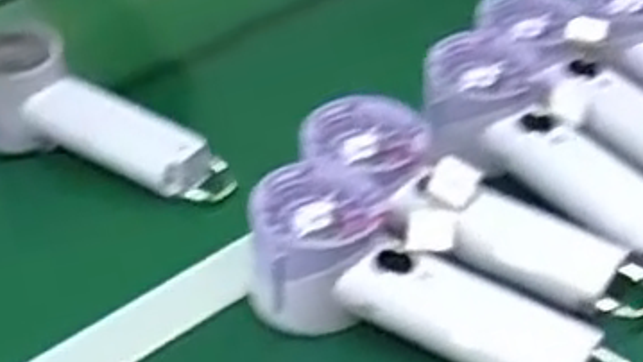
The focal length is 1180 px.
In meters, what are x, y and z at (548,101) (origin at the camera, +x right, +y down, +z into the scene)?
(0.127, -0.045, 0.660)

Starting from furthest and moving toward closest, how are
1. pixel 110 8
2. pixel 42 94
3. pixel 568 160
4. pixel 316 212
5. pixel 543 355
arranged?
1. pixel 110 8
2. pixel 42 94
3. pixel 568 160
4. pixel 316 212
5. pixel 543 355

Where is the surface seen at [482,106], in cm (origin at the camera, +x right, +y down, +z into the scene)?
(9.0, -4.1, 65.9)

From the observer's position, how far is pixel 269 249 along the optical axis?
55.9 centimetres

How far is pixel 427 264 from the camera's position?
1.819 feet

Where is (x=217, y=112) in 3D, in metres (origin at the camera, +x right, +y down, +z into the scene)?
(-0.139, -0.092, 1.572)

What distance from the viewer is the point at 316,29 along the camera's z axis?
1592 millimetres

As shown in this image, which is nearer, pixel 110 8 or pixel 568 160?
pixel 568 160

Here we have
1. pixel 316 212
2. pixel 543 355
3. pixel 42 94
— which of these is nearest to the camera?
pixel 543 355

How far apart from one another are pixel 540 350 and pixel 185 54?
3.491 ft

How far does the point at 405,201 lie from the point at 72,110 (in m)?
0.229

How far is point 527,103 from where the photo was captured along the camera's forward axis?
2.169 ft

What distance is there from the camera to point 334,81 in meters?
1.604

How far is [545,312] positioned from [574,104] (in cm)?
15.9

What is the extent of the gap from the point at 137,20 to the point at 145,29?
1.6 cm

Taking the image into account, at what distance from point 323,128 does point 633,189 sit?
0.167 meters

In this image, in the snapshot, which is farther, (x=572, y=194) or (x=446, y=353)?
(x=572, y=194)

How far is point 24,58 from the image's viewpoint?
2.407 ft

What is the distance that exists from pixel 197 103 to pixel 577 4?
890 mm

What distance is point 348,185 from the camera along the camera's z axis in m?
0.587

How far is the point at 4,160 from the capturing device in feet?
2.574

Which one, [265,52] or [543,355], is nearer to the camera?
[543,355]

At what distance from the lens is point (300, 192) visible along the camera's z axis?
1.924 ft
